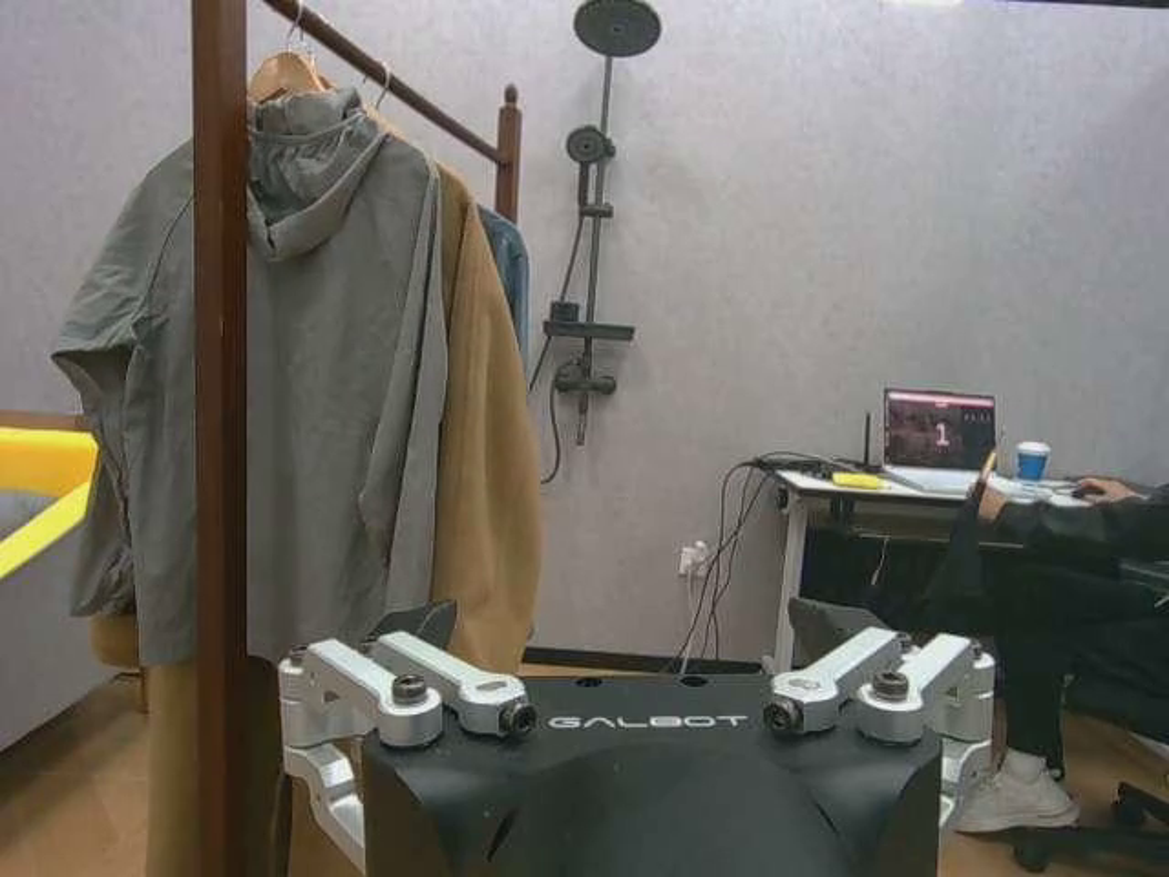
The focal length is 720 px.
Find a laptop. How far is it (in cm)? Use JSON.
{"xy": [939, 433], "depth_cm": 209.5}
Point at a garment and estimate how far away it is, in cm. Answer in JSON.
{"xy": [347, 329], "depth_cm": 78.3}
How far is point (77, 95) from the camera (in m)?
2.225
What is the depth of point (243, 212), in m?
0.740
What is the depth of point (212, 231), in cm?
71.6
